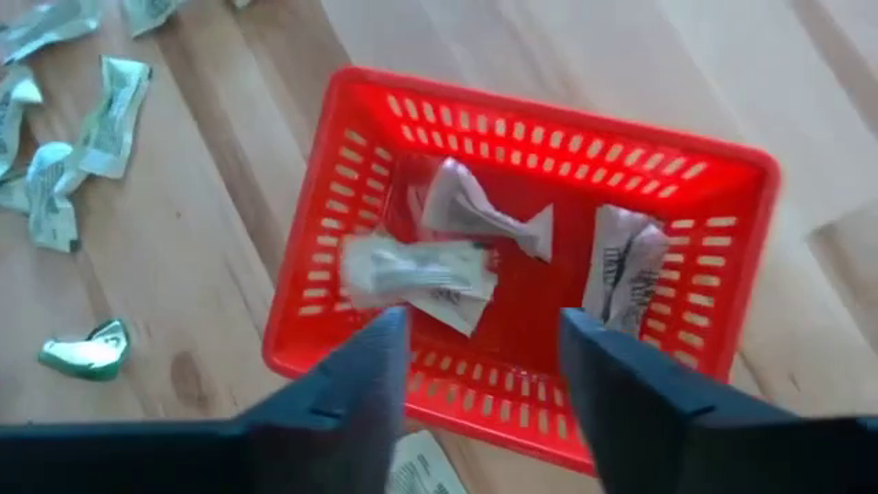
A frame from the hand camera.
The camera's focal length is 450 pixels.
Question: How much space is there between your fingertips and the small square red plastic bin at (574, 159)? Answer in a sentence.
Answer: Measured at the fingertips, my distance to the small square red plastic bin is 9.3 cm.

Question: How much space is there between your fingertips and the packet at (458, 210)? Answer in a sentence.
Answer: Measured at the fingertips, my distance to the packet at (458, 210) is 9.0 cm.

